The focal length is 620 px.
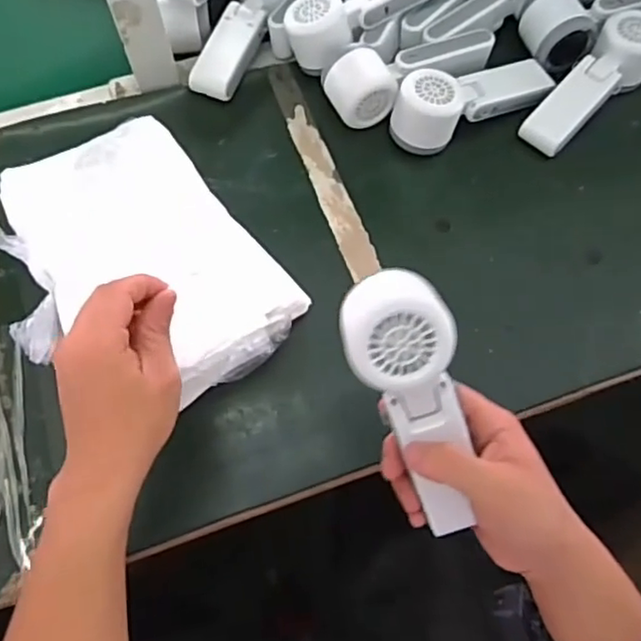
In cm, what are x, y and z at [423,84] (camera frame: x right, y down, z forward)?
(9.0, -20.6, 54.3)

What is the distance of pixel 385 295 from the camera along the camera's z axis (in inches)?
13.07

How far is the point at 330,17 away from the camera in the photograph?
22.32 inches

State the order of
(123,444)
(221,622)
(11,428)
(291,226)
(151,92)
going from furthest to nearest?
(221,622) → (151,92) → (291,226) → (11,428) → (123,444)

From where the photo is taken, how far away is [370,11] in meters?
0.578

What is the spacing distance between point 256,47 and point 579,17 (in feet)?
1.018

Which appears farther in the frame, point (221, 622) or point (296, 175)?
point (221, 622)

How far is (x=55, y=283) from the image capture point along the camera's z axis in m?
0.475

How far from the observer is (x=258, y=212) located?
54.8 centimetres

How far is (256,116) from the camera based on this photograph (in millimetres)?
599

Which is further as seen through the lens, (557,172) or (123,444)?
(557,172)

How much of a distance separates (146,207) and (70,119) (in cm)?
16.9

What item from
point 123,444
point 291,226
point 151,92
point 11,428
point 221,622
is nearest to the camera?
point 123,444

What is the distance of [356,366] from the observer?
13.24 inches

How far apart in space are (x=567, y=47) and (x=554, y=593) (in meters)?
0.490

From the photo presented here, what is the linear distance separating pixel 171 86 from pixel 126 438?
1.271ft

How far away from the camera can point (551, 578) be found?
0.367 m

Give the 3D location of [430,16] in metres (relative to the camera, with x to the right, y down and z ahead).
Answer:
(0.107, -0.294, 0.599)

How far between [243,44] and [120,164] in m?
0.178

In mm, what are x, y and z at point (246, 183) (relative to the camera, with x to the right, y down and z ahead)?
(-67, -124, 561)

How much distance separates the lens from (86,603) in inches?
13.25

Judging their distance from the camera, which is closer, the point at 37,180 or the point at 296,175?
the point at 37,180

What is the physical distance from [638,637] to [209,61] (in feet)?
1.857
